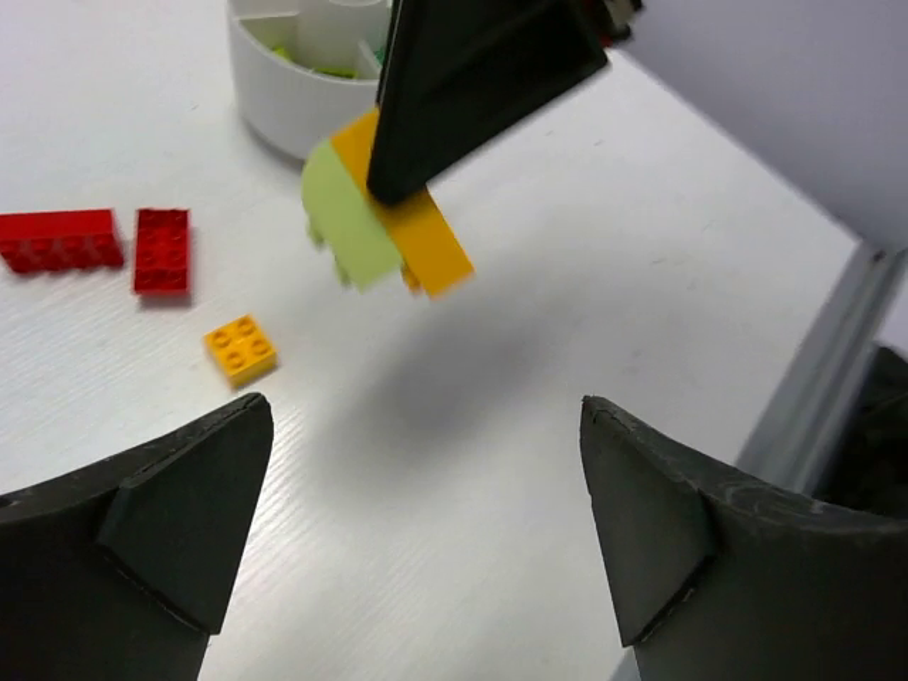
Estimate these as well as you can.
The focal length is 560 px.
Which image half, left or right, should the arm drop a lid in so it is on the other side from the small red lego at (162, 230)? right
To bring the long red lego at (64, 240) into the middle of the view after focusing on the yellow-orange lego at (244, 353), should I tell the operator to pan right or left? left
For someone facing the lens head-on, which arm, left or right, could reach the small red lego at (162, 230) without crossing their body? right
To slide the long red lego at (64, 240) away from the yellow-orange lego at (244, 353), which way do I push it, right or left, from the camera's view? left
